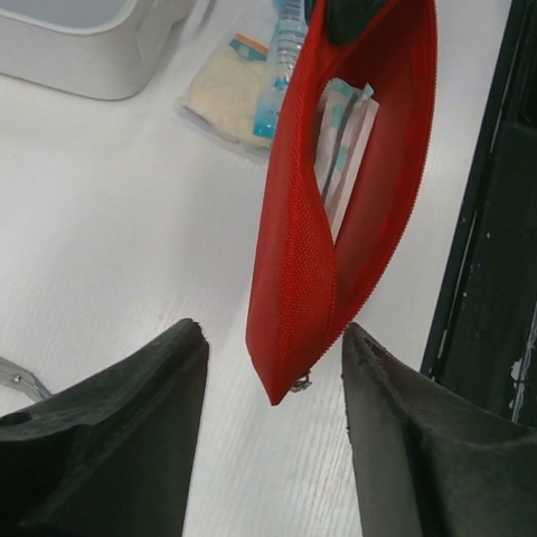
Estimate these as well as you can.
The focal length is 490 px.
forward gap from the jaw tips along the tool axis to the red pouch at pixel (314, 279)	1.7 centimeters
left or right from the fingertips to the red pouch at pixel (314, 279)	right
